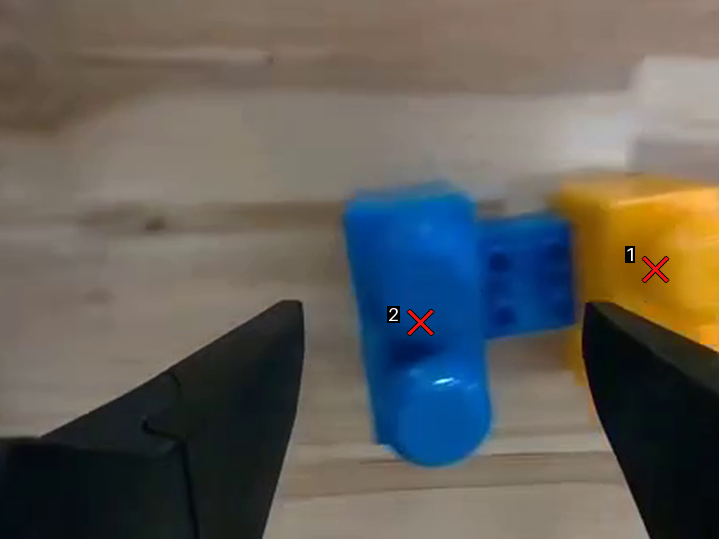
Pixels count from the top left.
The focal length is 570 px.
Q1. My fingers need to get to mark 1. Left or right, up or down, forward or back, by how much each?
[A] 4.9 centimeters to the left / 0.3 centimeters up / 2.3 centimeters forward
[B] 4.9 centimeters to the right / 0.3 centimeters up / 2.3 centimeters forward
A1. [B] 4.9 centimeters to the right / 0.3 centimeters up / 2.3 centimeters forward

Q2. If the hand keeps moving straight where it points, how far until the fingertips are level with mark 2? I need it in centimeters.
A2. 1.7 centimeters

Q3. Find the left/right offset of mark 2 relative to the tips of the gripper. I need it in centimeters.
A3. 0.5 centimeters to the left

